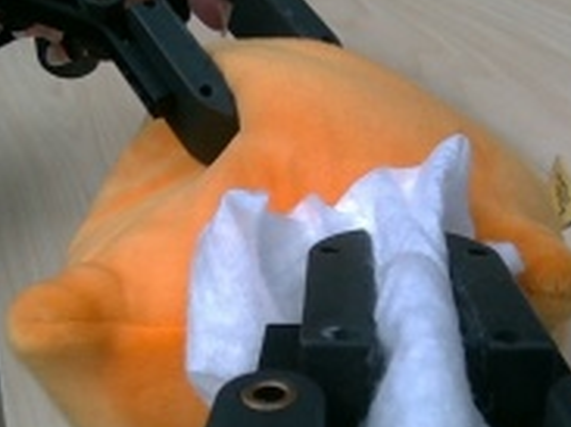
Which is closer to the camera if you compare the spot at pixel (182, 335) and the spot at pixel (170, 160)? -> spot at pixel (182, 335)
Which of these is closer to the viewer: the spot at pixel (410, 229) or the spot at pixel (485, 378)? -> spot at pixel (485, 378)
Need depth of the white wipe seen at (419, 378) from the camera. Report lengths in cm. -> 7.4
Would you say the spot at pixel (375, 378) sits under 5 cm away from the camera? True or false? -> False.
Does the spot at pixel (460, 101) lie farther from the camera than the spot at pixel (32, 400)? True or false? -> True.
